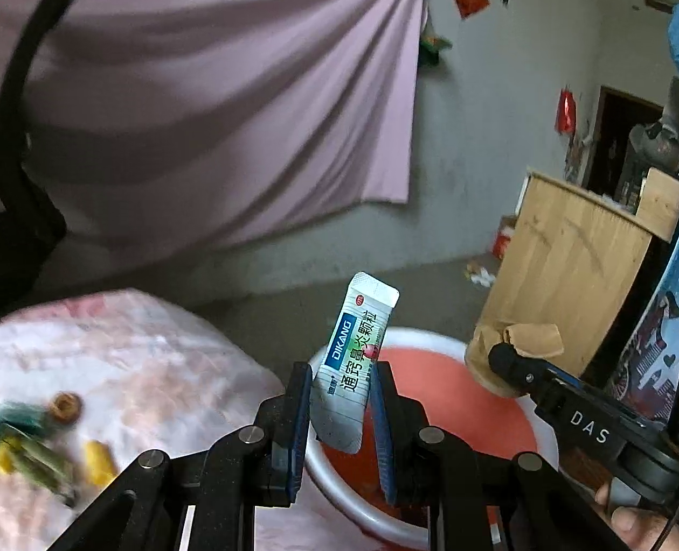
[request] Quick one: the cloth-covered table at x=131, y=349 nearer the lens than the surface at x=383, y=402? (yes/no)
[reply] No.
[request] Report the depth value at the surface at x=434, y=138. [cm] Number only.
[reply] 144.9
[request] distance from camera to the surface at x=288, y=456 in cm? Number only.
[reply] 7.1
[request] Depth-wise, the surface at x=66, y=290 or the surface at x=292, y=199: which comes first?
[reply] surface at x=66, y=290
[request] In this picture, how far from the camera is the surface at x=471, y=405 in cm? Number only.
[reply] 38.5
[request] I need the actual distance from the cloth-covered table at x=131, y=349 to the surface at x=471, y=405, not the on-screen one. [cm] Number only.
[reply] 39.4
